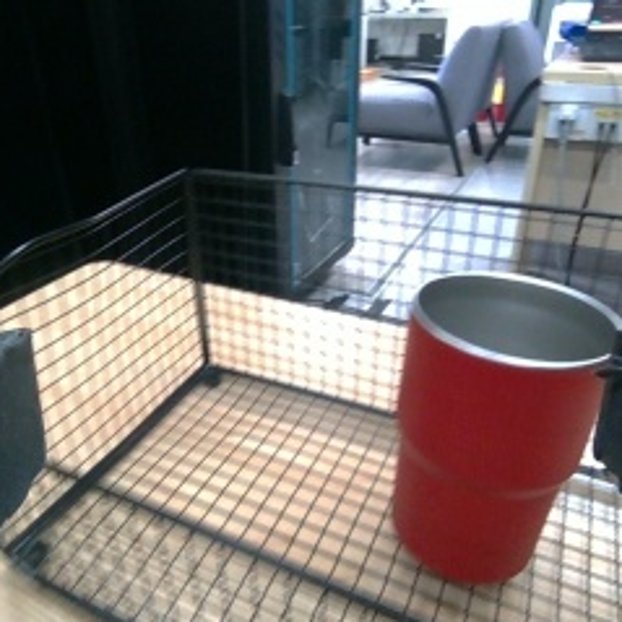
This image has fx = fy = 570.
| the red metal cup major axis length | 14.5 centimeters. |
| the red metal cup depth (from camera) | 21.2 centimeters. |
